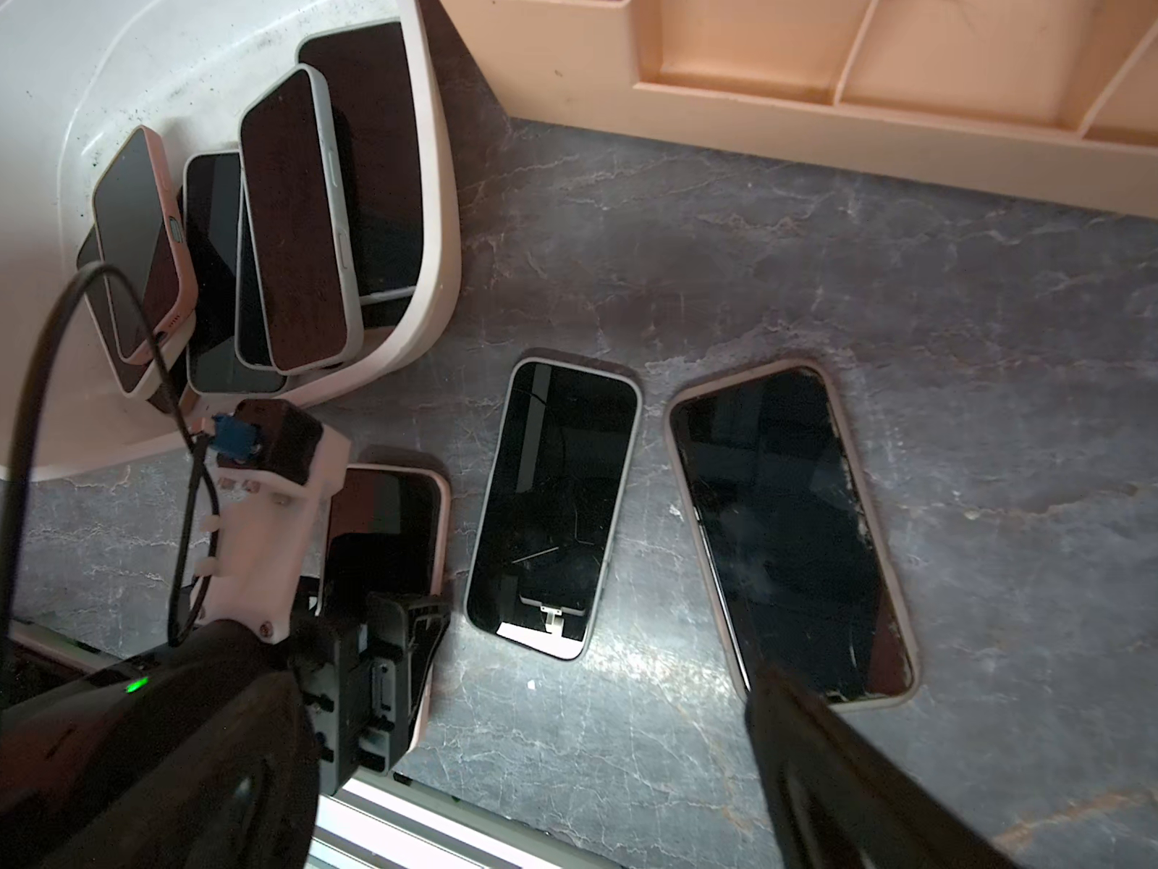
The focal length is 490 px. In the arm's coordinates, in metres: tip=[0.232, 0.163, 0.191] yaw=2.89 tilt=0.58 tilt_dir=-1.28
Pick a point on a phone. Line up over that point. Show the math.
Phone: pixel (569, 426)
Where the gripper would land: (622, 541)
Gap right in the image ~ -0.029 m
Gap up in the image ~ 0.058 m
Image right, in the arm's axes = (cos(yaw), sin(yaw)) = (cos(2.89), sin(2.89)) = (-0.969, 0.249)
Image up, in the arm's axes = (-sin(yaw), cos(yaw)) = (-0.249, -0.969)
Move = gap right * image right + gap up * image up = -0.029 * (-0.969, 0.249) + 0.058 * (-0.249, -0.969) = (0.014, -0.063) m
New position = tip + move = (0.232, 0.163) + (0.014, -0.063) = (0.246, 0.100) m
Distance to move = sqrt(0.014**2 + (-0.063)**2) = 0.065 m
Already lined up (within 0.02 m)? 0.065 >= 0.02, so no
